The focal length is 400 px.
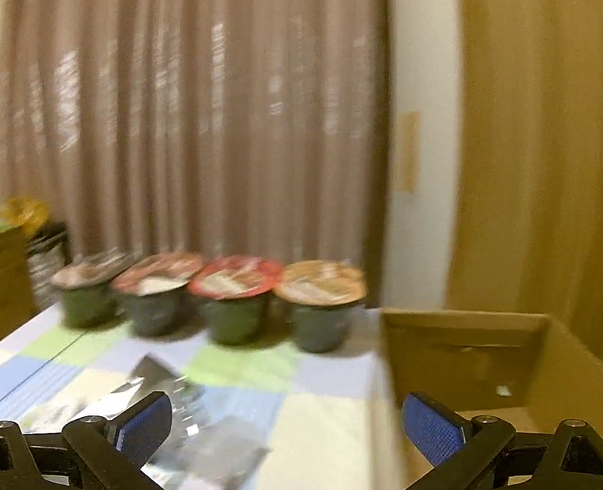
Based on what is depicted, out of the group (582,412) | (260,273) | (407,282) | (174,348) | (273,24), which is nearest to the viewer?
(582,412)

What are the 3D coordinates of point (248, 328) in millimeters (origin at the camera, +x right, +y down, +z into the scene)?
(-77, 122, 585)

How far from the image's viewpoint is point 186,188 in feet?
5.080

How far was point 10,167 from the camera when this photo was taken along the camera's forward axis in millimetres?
1605

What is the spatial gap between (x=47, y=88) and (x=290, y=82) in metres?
1.110

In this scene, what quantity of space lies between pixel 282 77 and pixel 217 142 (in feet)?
1.154

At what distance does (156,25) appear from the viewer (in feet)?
4.536

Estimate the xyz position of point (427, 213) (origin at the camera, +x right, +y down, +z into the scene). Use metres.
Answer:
(0.286, -0.077, 0.896)

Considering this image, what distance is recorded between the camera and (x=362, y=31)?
4.498 feet

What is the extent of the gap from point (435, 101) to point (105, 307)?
0.775 meters

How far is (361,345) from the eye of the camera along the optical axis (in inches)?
23.66

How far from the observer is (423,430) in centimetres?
11.1

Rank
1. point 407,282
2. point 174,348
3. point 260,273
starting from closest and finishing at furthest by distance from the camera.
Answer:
point 174,348 < point 260,273 < point 407,282

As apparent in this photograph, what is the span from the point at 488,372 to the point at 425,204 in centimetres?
55.8

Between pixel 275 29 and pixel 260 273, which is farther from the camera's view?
pixel 275 29

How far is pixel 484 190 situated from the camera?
67.9 cm

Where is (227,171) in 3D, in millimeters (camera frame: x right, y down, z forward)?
(-282, -287, 1549)

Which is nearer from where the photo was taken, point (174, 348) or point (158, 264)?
point (174, 348)

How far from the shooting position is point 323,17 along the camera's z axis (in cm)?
138.7

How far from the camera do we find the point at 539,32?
59.7 cm

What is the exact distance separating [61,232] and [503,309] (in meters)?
1.625

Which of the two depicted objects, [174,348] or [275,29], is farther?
[275,29]

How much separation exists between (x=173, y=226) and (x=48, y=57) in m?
1.042
